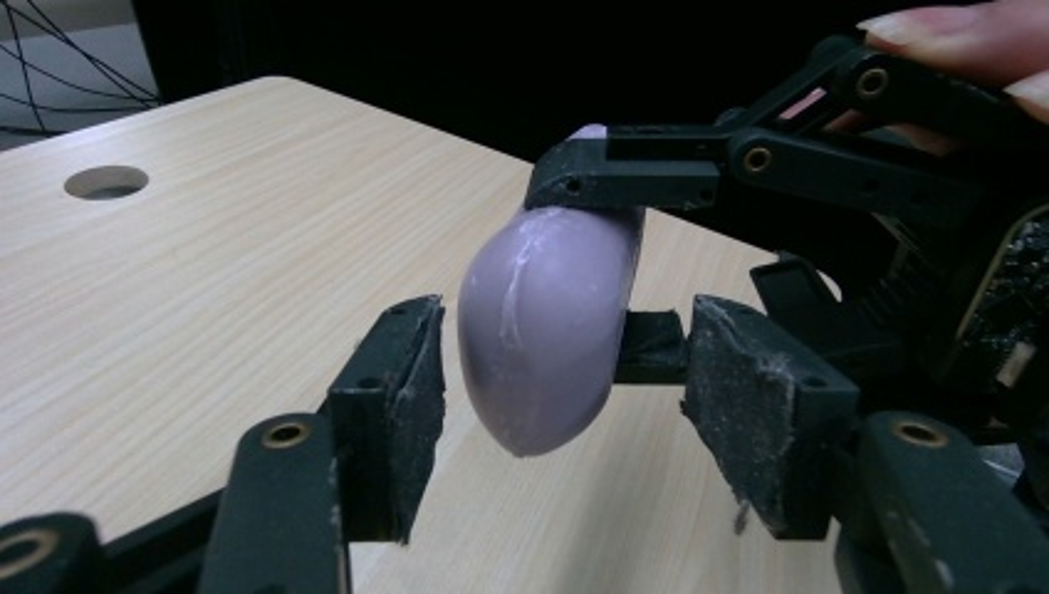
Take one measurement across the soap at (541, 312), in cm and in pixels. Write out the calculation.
Real span ≈ 5.6 cm
Edge pixels: (513, 453), (562, 208)
Span in pixels = √((562 - 513)² + (453 - 208)²) = 250 px
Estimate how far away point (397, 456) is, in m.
0.072
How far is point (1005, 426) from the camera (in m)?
0.131
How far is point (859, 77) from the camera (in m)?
0.100
